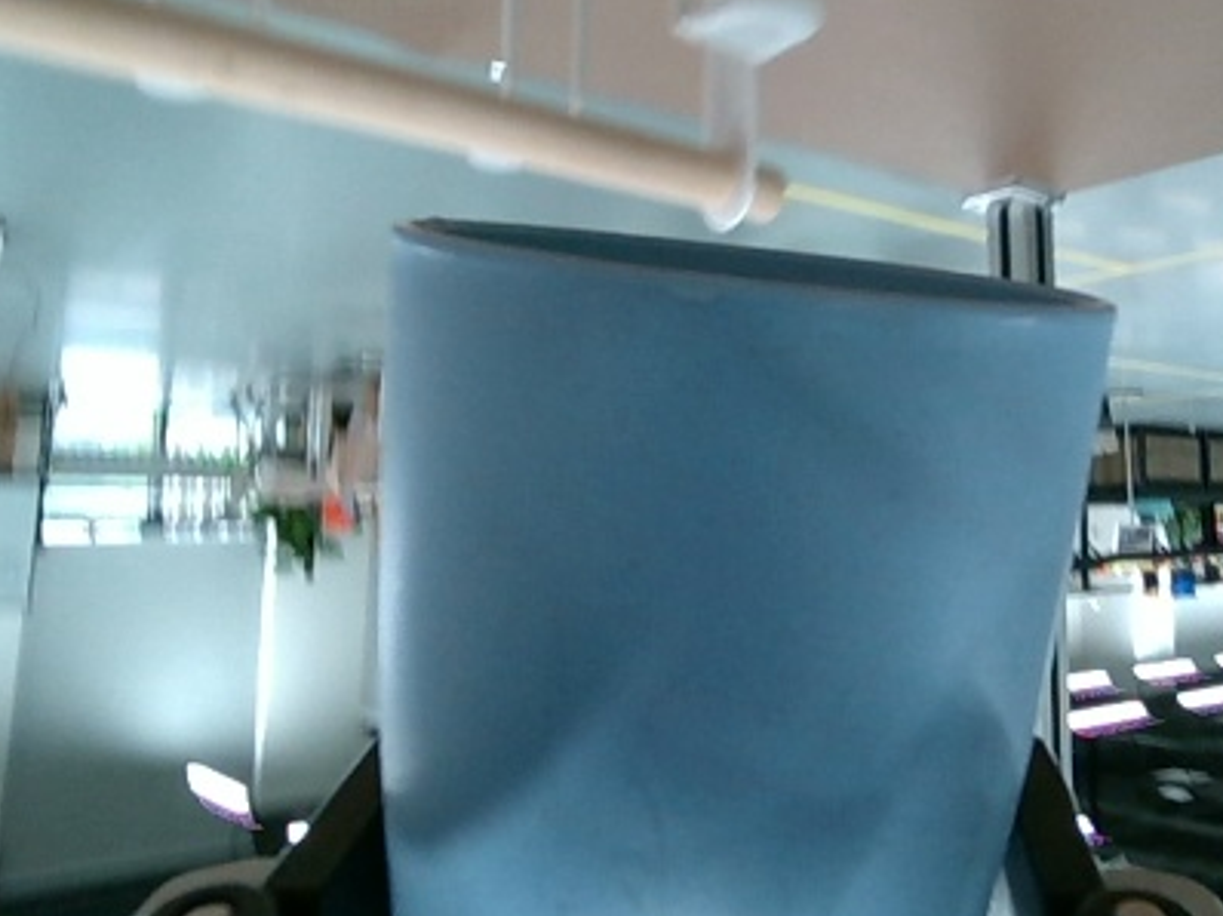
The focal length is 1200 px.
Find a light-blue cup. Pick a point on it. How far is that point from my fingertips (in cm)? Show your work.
Where the fingertips would meet: pixel (712, 774), depth ≈ 16.4 cm
Light-blue cup: pixel (714, 650), depth ≈ 9.7 cm
Forward = object depth - fingertip depth = 9.7 - 16.4 = -6.7 cm
Right of the fingertips ≈ 0.4 cm
Down from the fingertips ≈ -3.6 cm
Distance = sqrt(forward^2 + right^2 + down^2) = sqrt((-6.7)^2 + 0.4^2 + (-3.6)^2) = 7.6 cm
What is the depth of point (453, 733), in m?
0.10
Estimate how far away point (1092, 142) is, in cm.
80.6
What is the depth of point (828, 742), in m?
0.10
